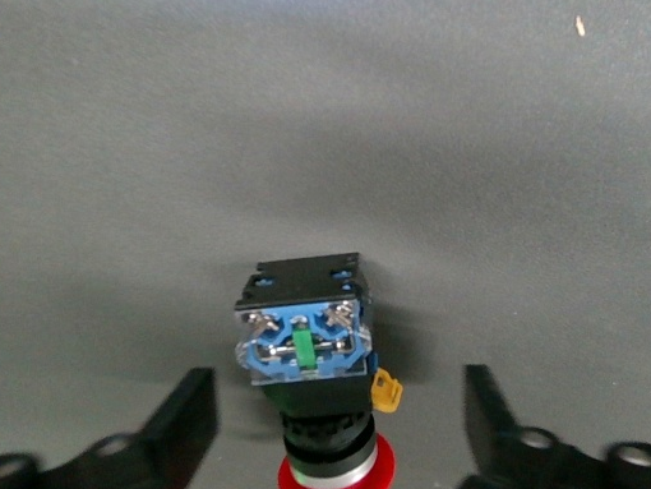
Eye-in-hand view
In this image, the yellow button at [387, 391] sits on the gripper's right.
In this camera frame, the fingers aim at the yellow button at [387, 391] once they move up.
